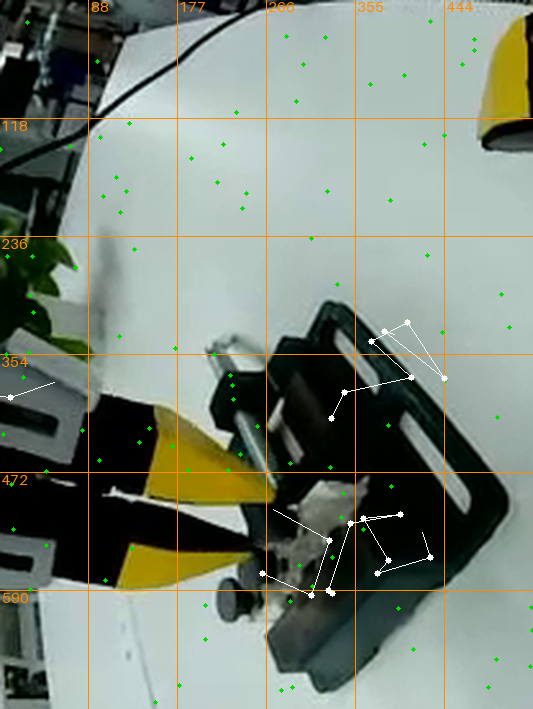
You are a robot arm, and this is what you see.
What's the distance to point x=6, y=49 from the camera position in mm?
approximately 4674 millimetres
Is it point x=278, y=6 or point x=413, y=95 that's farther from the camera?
point x=278, y=6
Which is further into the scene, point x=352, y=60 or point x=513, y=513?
point x=352, y=60
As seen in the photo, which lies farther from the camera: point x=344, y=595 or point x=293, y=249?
point x=293, y=249
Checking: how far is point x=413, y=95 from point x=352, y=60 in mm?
approximately 87 millimetres
